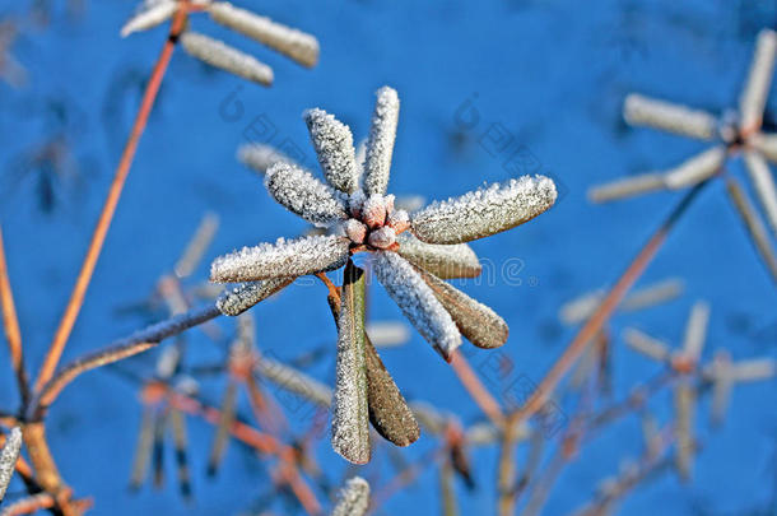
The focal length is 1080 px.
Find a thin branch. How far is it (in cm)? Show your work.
Position in the image: (604, 311)
Opposite edges: (520, 421), (706, 181)
Size in pixels = sqrt((706 - 520)^2 + (421 - 181)^2) = 304 px
Physical size: about 10.5 cm
Depth = focal length * physical size / size in pixels = 1080 * 10.5 / 304 = 37.3 cm
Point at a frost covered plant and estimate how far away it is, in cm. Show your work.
Position in the image: (391, 263)
Opposite edges: (368, 459), (381, 89)
Size in pixels = sqrt((381 - 368)^2 + (459 - 89)^2) = 370 px
Physical size: about 7.9 cm
Depth = focal length * physical size / size in pixels = 1080 * 7.9 / 370 = 23.1 cm
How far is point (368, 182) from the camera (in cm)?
24.0
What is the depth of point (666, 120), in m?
0.37
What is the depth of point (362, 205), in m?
0.24
